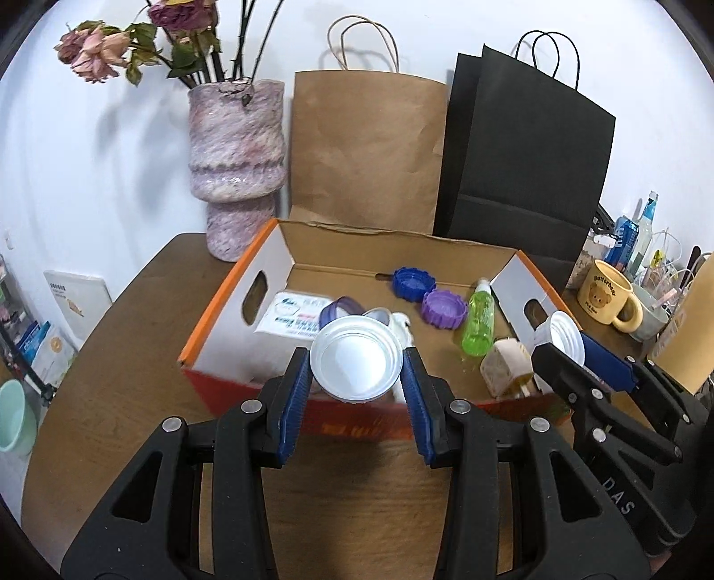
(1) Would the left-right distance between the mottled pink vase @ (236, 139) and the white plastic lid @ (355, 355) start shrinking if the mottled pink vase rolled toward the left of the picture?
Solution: no
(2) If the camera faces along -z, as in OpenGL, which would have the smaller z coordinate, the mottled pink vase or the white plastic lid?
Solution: the mottled pink vase
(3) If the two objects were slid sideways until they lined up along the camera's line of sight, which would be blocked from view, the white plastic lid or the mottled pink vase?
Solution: the mottled pink vase
